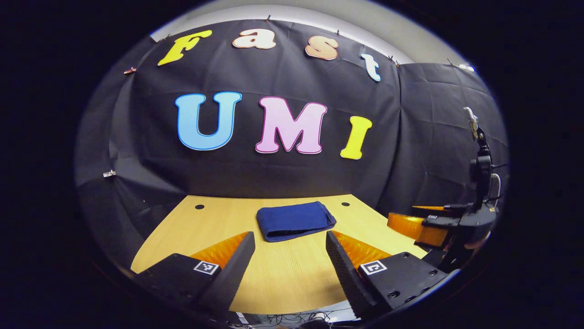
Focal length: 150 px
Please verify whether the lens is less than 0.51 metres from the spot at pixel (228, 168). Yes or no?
No.
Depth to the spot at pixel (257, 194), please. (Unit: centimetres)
Somewhere near 79.8 centimetres.
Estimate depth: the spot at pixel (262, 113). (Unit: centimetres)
Depth: 66.0 centimetres.
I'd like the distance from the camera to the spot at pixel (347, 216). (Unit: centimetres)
70.9 centimetres or so.
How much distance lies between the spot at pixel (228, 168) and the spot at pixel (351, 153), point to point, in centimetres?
~71.5 centimetres
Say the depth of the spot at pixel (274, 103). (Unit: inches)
I'd estimate 25.9 inches.
